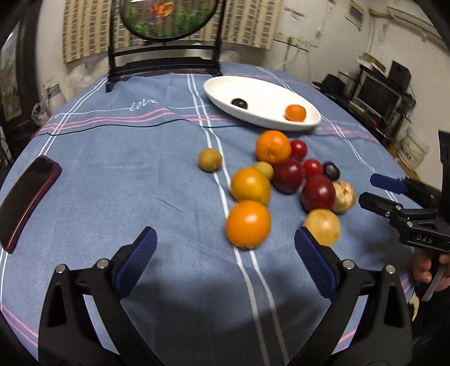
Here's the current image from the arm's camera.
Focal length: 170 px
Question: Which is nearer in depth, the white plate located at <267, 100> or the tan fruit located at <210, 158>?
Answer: tan fruit

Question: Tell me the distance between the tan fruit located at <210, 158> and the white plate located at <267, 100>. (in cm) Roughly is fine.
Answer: 28

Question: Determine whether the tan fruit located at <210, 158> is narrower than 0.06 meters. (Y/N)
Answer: Y

